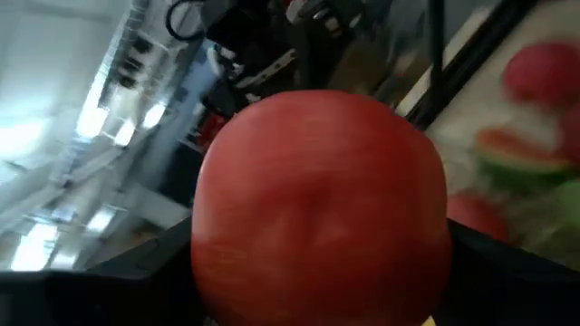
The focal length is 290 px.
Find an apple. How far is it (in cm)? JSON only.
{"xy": [323, 204], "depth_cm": 6.3}
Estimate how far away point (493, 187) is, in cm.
36.9
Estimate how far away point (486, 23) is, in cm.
56.7
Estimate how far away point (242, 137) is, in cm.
7.0
